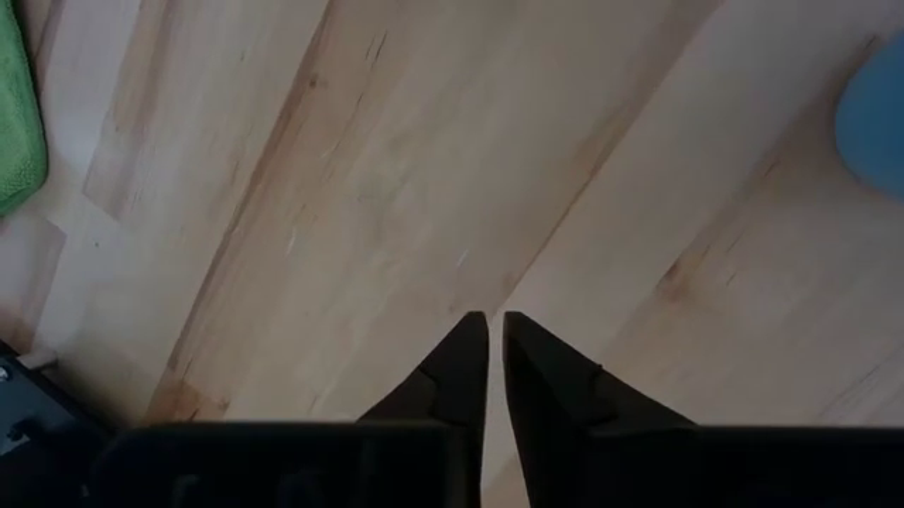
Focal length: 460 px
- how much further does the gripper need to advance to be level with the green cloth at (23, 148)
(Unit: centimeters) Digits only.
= 15.9
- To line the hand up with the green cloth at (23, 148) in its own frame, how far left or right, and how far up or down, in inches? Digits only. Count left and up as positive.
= (9.9, 1.1)
